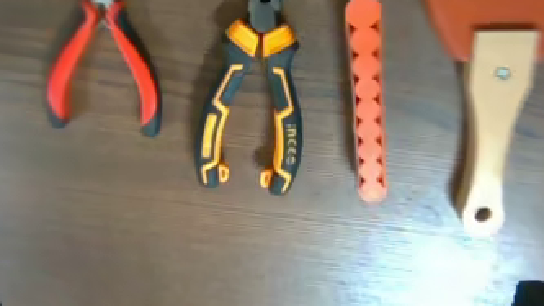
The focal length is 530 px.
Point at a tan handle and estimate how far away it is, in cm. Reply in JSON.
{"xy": [500, 69], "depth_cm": 29.6}
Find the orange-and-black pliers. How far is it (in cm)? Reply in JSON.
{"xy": [260, 38], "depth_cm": 29.7}
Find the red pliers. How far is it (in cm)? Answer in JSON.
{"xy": [100, 5], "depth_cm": 30.3}
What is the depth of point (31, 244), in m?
0.36
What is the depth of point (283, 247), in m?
0.36
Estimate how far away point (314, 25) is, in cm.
30.9
